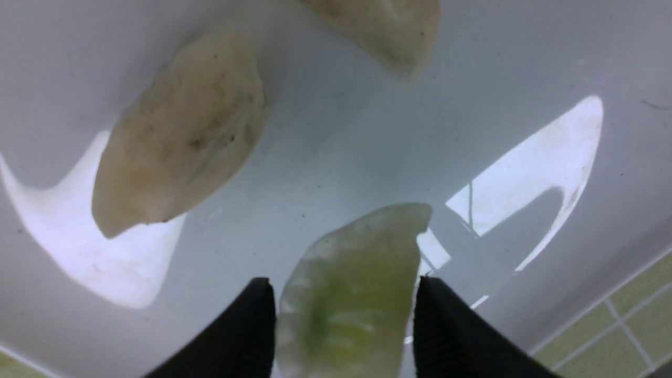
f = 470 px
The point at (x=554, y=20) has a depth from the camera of 151 millimetres.
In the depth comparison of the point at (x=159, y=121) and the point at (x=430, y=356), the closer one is the point at (x=430, y=356).
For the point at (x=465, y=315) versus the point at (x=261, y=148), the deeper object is the point at (x=261, y=148).
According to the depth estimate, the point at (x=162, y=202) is 126 millimetres from the camera.
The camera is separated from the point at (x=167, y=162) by 123 millimetres.
